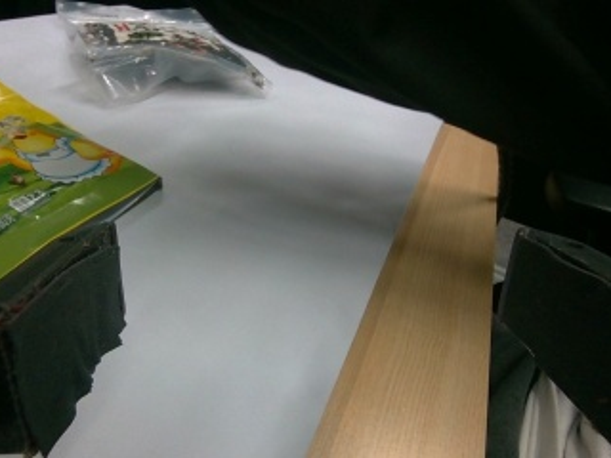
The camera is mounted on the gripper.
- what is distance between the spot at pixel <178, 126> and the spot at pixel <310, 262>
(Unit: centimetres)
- 17.7 cm.
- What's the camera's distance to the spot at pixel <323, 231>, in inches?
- 10.7 in.
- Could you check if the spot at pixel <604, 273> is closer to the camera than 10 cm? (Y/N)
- Y.
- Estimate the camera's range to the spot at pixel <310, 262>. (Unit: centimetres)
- 24.6 cm.
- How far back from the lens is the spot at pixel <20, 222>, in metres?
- 0.188 m.
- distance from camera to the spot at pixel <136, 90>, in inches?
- 13.9 in.
